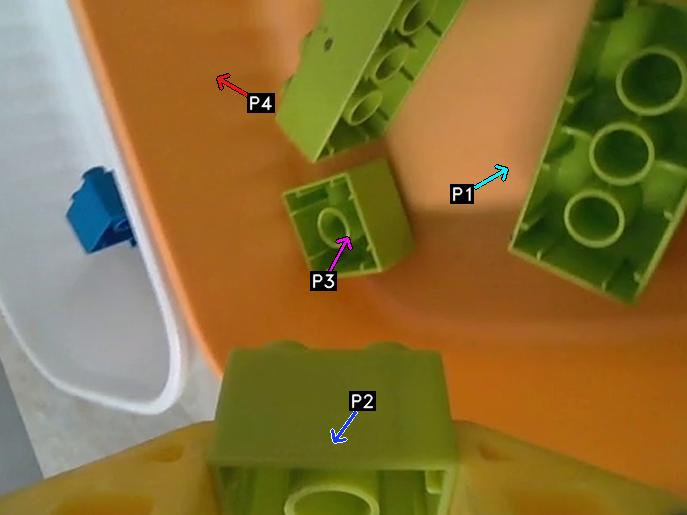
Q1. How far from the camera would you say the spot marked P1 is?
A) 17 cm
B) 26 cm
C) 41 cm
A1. A)

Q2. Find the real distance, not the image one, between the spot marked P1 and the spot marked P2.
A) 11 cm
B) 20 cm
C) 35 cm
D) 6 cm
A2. A)

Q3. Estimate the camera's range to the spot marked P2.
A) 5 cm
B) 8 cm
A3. B)

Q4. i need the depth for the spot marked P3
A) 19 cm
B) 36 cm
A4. A)

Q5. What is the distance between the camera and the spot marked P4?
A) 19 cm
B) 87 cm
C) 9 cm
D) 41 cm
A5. A)

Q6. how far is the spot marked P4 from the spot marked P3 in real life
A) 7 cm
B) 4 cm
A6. A)

